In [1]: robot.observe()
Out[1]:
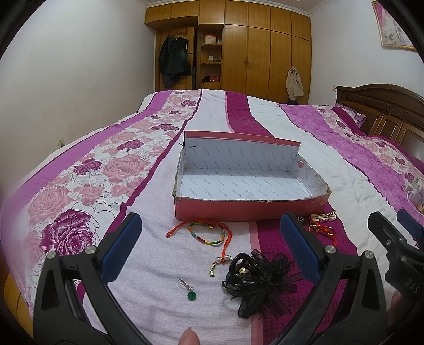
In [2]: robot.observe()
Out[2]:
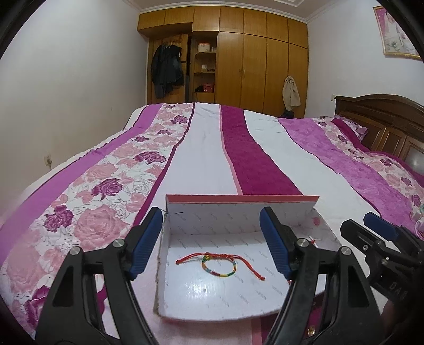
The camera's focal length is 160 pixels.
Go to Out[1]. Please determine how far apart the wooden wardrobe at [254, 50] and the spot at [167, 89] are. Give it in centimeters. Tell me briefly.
Approximately 174 centimeters.

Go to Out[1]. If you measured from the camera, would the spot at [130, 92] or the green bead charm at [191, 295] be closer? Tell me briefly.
I'd say the green bead charm at [191, 295].

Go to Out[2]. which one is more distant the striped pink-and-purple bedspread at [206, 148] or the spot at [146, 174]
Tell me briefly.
The striped pink-and-purple bedspread at [206, 148] is further away.

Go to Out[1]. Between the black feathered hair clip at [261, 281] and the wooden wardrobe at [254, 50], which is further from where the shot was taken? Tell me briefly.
My answer is the wooden wardrobe.

